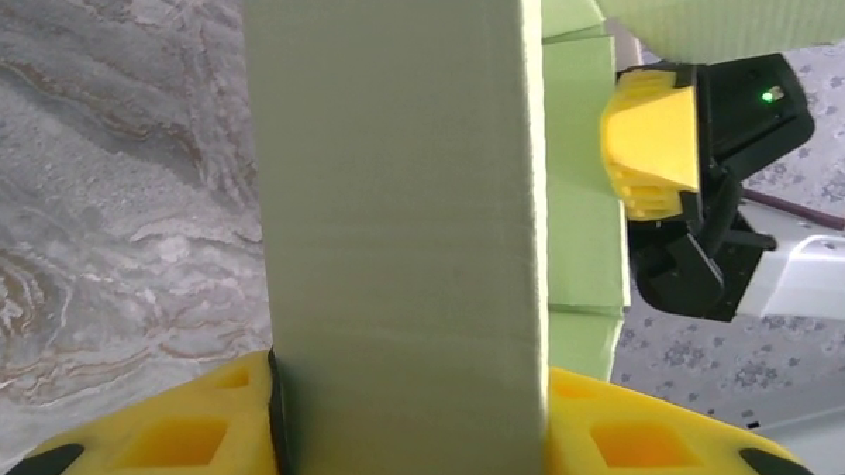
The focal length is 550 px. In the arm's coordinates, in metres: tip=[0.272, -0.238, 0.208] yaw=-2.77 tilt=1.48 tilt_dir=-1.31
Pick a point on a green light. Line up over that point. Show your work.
Green light: at (765, 96)
Where the gripper would land: below the image
Offset right in the image ≈ 0.143 m
Offset up in the image ≈ 0.202 m
Image right, in the arm's axes = (cos(yaw), sin(yaw)) = (cos(-2.77), sin(-2.77)) = (-0.932, -0.363)
Image up, in the arm's axes = (-sin(yaw), cos(yaw)) = (0.363, -0.932)
Move = offset right * image right + offset up * image up = 0.143 * (-0.932, -0.363) + 0.202 * (0.363, -0.932) = (-0.060, -0.240) m
New position = tip + move = (0.272, -0.238) + (-0.060, -0.240) = (0.212, -0.478) m
Length of the move = sqrt((-0.060)^2 + (-0.240)^2) = 0.247 m
Lined up before moving (within 0.02 m)? 0.247 >= 0.02, so no
